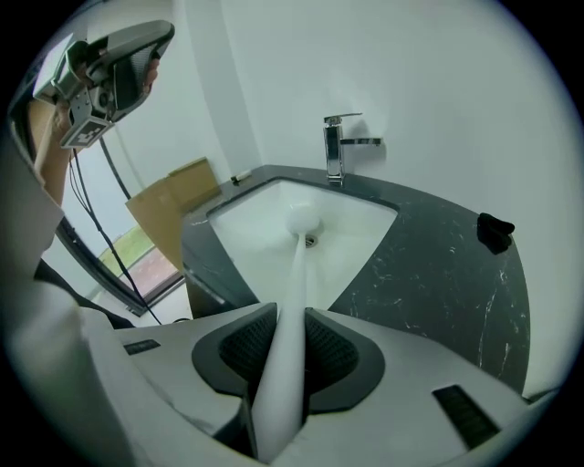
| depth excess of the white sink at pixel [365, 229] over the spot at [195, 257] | 3 inches |
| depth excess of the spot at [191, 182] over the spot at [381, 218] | 22 inches |
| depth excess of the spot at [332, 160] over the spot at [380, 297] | 10 inches |
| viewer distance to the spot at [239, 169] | 29 inches |
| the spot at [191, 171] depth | 32 inches |
